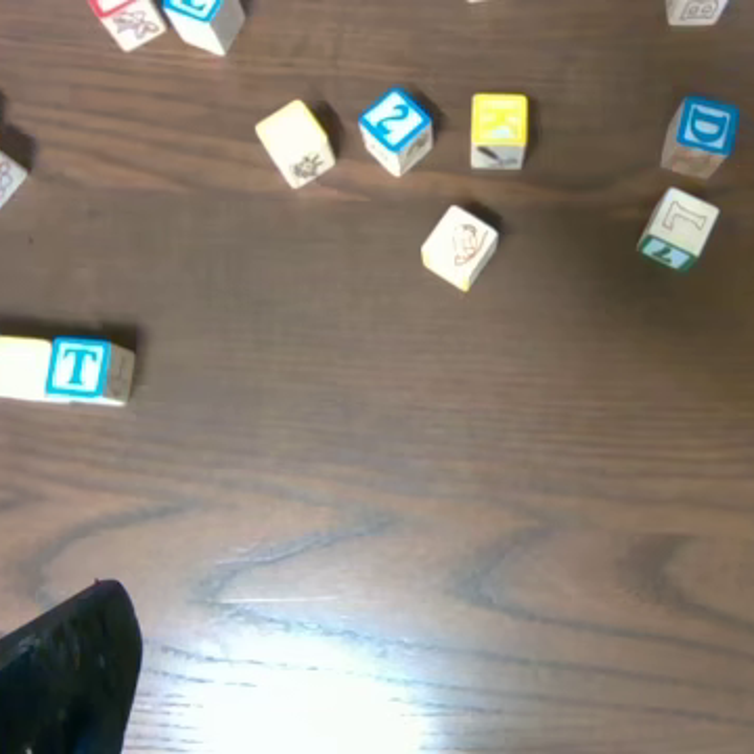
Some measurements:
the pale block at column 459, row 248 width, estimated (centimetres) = 3.2
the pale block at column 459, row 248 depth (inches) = 14.2
